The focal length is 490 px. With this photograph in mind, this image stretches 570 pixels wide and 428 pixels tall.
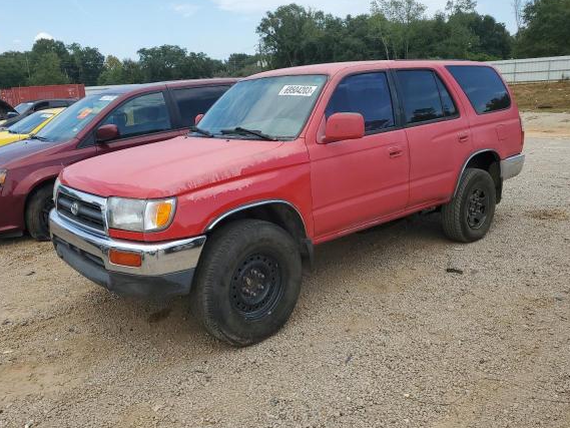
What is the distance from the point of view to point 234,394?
293 cm

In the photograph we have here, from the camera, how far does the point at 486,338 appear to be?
3.40 metres

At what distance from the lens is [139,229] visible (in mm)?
2964

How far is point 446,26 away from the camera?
72.7 metres

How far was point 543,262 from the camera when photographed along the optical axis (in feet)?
15.3

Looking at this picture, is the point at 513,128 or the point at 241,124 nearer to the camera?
the point at 241,124

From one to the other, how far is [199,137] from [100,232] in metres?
1.31

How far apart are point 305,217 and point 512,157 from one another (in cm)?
313

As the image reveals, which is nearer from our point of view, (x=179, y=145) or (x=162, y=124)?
(x=179, y=145)

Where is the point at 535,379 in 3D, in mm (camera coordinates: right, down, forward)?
(1480, 977, 2929)

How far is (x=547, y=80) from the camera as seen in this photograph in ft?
115

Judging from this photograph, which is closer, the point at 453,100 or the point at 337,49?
the point at 453,100

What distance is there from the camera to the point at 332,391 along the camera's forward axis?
2.89m

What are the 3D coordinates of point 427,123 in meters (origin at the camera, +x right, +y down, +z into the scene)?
(1.32, -0.84, 4.58)

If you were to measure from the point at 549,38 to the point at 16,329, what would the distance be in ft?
202

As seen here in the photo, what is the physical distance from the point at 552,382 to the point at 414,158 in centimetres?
215

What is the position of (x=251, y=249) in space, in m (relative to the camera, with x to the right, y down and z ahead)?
(-0.22, 0.23, 3.25)

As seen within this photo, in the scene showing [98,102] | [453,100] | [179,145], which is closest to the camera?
[179,145]

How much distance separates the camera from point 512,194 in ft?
23.7

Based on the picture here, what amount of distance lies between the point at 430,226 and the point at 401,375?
3192 mm

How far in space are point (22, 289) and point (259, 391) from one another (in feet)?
9.41

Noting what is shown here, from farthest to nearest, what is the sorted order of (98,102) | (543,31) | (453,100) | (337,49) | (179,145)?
(337,49), (543,31), (98,102), (453,100), (179,145)

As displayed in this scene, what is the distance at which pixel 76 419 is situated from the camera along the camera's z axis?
276cm
